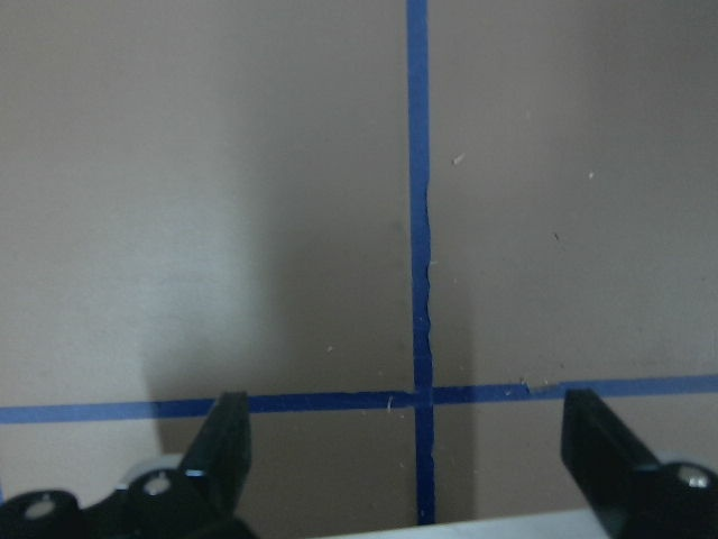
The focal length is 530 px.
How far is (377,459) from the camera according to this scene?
286mm

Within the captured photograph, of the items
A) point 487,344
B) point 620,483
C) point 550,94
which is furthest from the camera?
point 487,344

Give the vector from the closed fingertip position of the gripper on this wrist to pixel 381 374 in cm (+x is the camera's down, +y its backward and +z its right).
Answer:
(1.8, -11.7, -0.4)

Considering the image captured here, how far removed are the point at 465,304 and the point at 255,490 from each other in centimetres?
15.4

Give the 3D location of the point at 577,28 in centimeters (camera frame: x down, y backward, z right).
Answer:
(-11.2, -24.5, 9.8)

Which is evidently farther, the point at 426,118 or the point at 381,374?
the point at 381,374

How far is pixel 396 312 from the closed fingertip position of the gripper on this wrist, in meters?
0.112

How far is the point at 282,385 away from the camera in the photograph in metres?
0.278

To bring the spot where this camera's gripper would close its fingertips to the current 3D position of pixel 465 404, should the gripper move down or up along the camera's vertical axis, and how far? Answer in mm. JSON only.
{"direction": "down", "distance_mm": 34}

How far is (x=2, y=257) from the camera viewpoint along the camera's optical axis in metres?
0.267

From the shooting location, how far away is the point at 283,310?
271 millimetres

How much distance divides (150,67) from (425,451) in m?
0.240

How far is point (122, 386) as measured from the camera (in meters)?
0.279

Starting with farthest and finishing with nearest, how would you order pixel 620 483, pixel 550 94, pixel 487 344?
1. pixel 487 344
2. pixel 550 94
3. pixel 620 483

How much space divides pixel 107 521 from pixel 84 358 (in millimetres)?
207

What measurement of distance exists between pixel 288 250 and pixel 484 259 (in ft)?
0.324

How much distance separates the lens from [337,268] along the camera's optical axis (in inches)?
10.49

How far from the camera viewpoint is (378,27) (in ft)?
0.808

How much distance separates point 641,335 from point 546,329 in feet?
0.161

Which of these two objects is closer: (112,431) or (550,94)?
(550,94)

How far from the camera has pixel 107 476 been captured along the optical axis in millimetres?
289

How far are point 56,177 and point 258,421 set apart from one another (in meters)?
0.161

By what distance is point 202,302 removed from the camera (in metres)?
0.270

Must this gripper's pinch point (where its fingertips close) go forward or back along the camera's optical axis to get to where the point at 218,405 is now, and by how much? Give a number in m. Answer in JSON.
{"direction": "back", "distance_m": 0.025}

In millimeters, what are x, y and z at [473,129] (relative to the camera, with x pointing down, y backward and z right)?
(-67, -254, 51)

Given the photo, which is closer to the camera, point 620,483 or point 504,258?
point 620,483

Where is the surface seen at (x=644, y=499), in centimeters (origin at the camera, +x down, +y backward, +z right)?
(4.2, -9.4, 5.0)
